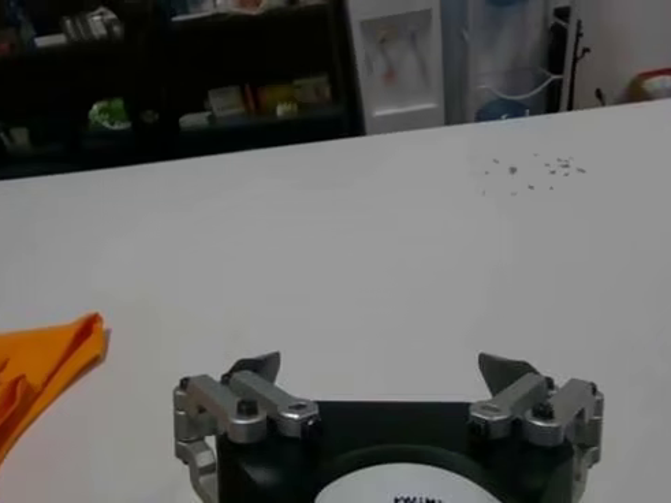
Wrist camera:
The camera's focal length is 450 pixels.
Relative to the camera, the spot at pixel (254, 125) sits at a depth of 1.81 metres.
The distance from the camera to the spot at pixel (498, 38) exceeds that to the spot at pixel (4, 444) by 1.48 metres.
The camera's distance to the spot at pixel (376, 29) is greater than its distance to the spot at pixel (498, 301) by 1.15 metres.
The actual distance between the spot at pixel (254, 125) and the spot at pixel (498, 38) is close to 1.05 metres.
In the depth comparison of the spot at pixel (667, 457) and the spot at pixel (623, 75), the closer one is the spot at pixel (667, 457).
